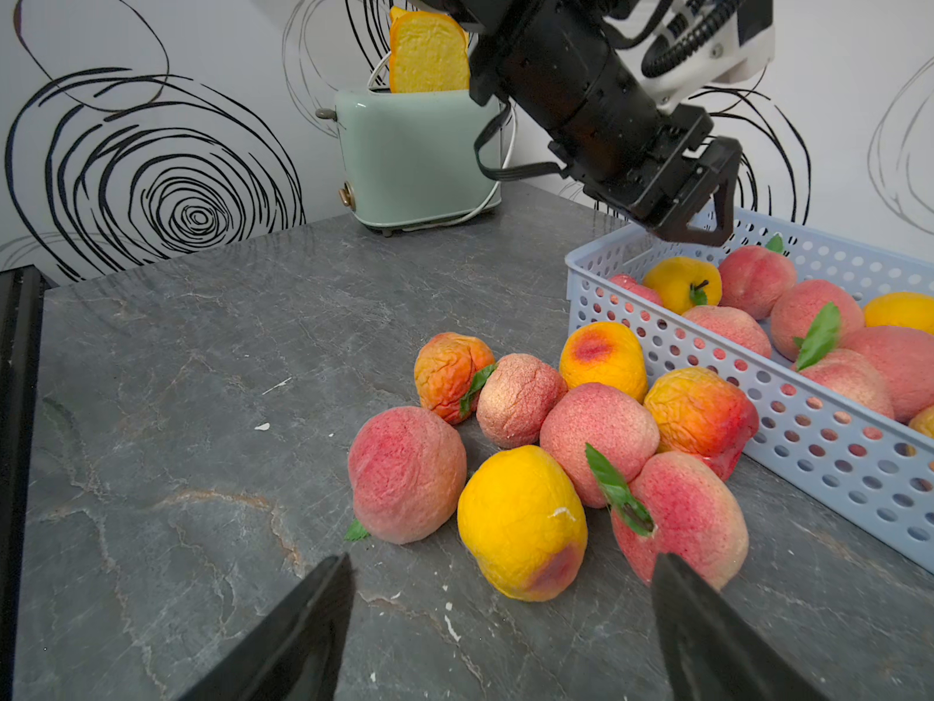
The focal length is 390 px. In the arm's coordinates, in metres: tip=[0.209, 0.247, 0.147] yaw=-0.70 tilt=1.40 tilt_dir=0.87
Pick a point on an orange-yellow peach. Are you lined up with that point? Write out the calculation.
Orange-yellow peach: pixel (520, 521)
Going straight down, the gripper lands: below the image
Offset right in the image ≈ 0.006 m
Offset up in the image ≈ 0.059 m
Image right, in the arm's axes = (cos(yaw), sin(yaw)) = (cos(-0.70), sin(-0.70)) = (0.765, -0.644)
Image up, in the arm's axes = (-sin(yaw), cos(yaw)) = (0.644, 0.765)
Move = offset right × image right + offset up × image up = 0.006 × (0.765, -0.644) + 0.059 × (0.644, 0.765) = (0.043, 0.041) m
Goal = tip + move = (0.209, 0.247) + (0.043, 0.041) = (0.252, 0.288) m
Length of the move = √(0.043² + 0.041²) = 0.059 m
Lined up (within 0.02 m)? 0.059 ≥ 0.02, so no
